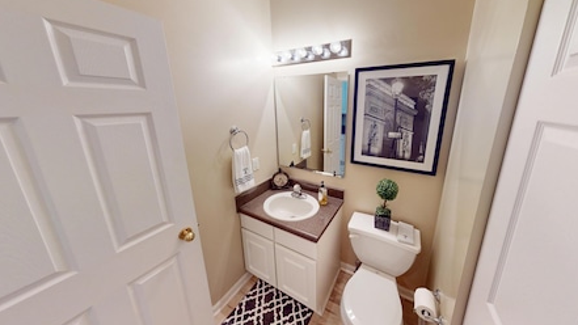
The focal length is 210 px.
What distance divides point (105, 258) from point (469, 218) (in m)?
1.37

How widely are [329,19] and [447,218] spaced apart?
57.6 inches

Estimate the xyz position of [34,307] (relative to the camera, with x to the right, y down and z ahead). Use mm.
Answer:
(-748, 426, 817)

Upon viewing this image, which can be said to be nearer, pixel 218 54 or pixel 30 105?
pixel 30 105

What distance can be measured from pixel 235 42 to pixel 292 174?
3.70 feet

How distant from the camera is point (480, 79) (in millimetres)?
762

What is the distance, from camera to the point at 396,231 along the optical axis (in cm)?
139

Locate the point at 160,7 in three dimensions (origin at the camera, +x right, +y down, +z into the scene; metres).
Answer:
(-0.61, -0.80, 1.08)

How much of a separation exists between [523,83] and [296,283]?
1.64m

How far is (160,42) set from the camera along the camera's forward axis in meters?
0.94

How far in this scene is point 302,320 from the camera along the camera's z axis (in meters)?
1.59

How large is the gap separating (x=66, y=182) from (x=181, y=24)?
3.01 feet

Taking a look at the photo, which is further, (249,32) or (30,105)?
(249,32)

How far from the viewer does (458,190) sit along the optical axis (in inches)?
36.6

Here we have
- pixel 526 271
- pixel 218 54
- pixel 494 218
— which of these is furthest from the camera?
pixel 218 54

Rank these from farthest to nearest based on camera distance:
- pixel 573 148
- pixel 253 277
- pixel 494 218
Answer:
pixel 253 277, pixel 494 218, pixel 573 148

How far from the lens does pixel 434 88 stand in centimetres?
111

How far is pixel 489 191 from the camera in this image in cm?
63

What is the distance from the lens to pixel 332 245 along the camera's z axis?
1611 mm

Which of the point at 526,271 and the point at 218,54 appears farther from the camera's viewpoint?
the point at 218,54

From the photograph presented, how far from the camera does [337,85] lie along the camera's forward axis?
1452 millimetres

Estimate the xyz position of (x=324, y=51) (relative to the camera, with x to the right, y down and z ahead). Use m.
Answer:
(0.30, -0.81, 1.41)

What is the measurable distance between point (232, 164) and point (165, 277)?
2.34 feet
